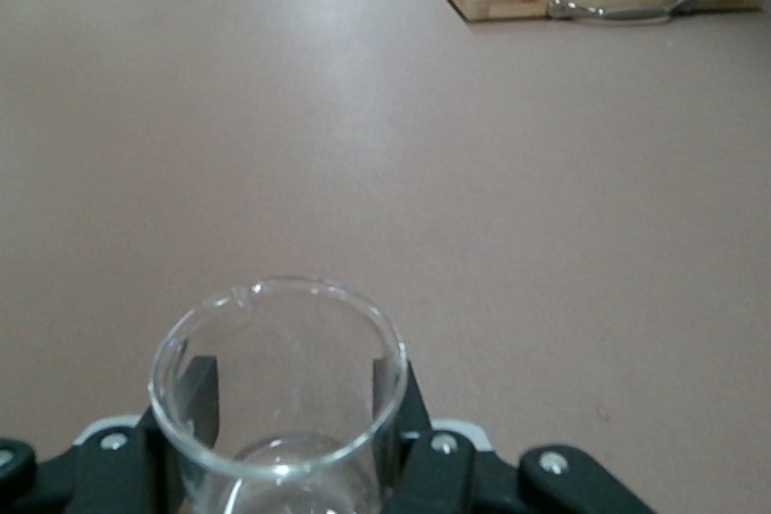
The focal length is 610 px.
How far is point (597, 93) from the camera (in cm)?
35.1
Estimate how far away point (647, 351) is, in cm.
19.8
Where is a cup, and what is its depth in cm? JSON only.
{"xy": [280, 393], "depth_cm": 15.2}
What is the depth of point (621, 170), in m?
0.29
